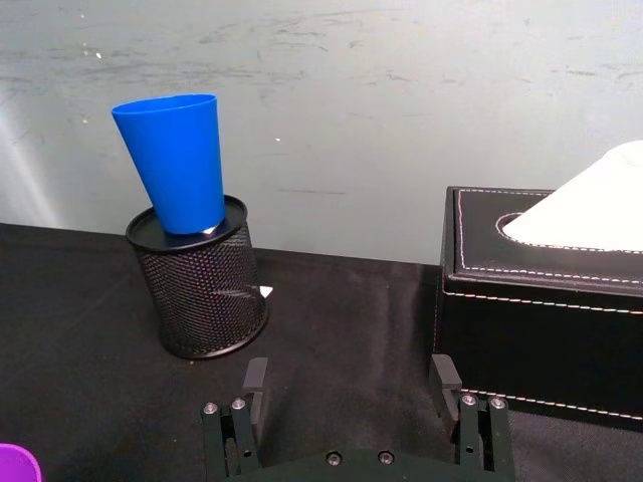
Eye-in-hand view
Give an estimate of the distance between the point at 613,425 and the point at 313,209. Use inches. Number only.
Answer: 21.2
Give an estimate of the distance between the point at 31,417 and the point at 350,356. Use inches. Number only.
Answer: 8.6
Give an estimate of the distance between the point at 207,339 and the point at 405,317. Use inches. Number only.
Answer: 6.1
